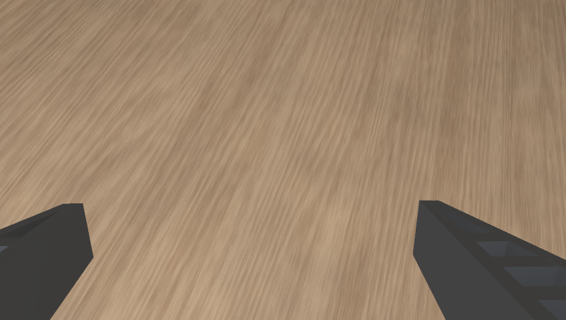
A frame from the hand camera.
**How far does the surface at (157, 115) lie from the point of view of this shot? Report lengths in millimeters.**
224 millimeters.

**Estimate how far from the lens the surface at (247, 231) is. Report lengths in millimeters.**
193 millimeters.

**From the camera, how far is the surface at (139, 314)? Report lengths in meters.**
0.168 meters.

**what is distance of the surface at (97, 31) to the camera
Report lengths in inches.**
10.0 inches.

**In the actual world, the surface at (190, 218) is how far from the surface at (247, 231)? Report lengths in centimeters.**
3.0 centimeters.

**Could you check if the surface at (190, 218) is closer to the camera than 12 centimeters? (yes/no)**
No.

